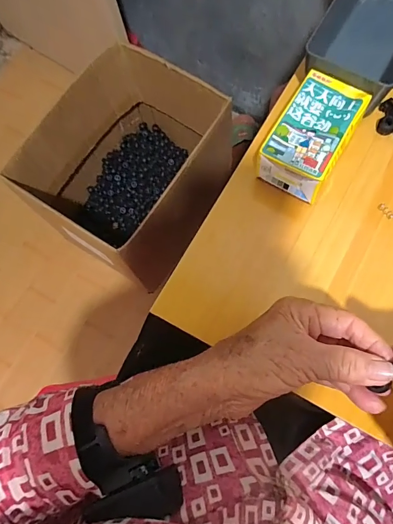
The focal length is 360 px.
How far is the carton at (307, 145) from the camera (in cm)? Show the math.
Edges: (342, 81), (277, 188)
Physical size ≈ 11.9 cm
Size in pixels = sqrt((342 - 277)^2 + (188 - 81)^2) = 125 px
Distance from the camera = focal length * physical size / size in pixels = 360 * 11.9 / 125 = 34.3 cm
